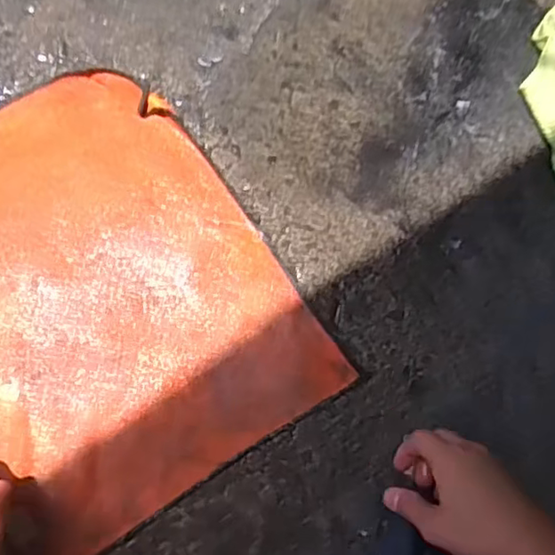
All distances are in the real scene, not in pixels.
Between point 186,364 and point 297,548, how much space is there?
21.9 cm

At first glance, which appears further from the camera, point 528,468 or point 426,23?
point 426,23

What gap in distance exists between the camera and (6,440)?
0.560 meters

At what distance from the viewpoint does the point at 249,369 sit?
1.955 feet

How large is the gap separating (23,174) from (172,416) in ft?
0.908

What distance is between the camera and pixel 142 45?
2.156ft

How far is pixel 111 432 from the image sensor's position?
56.9cm

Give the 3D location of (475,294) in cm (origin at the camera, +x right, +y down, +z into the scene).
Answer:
(21.1, 2.1, 64.0)

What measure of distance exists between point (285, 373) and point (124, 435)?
17.1 cm

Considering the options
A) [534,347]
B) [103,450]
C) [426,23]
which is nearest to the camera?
[103,450]

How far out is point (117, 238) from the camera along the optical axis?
1.992 ft

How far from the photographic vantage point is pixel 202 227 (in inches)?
24.38

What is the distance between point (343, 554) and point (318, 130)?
44.3cm

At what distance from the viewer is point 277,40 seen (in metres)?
0.676

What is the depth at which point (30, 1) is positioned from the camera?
0.653m

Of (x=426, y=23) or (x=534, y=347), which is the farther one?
(x=426, y=23)

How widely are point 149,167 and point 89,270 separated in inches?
4.73

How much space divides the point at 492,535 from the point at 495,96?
0.482 metres

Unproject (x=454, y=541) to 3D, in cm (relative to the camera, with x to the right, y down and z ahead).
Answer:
(13.6, 20.2, 43.1)

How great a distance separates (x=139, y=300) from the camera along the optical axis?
597 millimetres

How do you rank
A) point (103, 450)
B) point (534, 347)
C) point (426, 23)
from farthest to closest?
point (426, 23) > point (534, 347) > point (103, 450)

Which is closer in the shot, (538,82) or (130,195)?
(130,195)

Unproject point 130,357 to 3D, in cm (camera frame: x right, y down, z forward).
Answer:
(-14.6, 8.1, 58.7)
